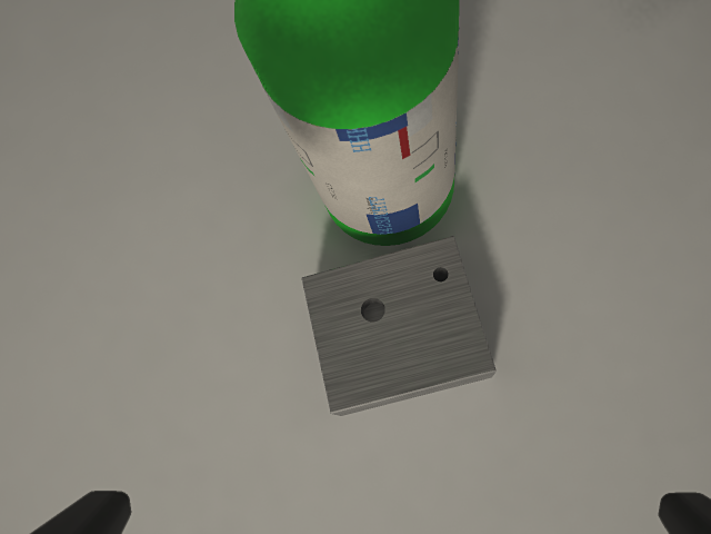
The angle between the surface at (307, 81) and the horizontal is 64°.
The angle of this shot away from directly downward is 19°.
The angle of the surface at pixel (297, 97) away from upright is 0°.
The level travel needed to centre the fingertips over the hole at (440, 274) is 70 millimetres.
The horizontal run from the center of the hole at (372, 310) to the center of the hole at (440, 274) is 29 millimetres.
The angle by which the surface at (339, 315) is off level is 0°.
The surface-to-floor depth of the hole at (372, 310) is 8 millimetres.
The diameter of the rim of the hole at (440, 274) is 6 millimetres.
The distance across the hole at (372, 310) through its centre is 9 millimetres.
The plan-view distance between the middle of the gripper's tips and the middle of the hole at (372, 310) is 59 millimetres.
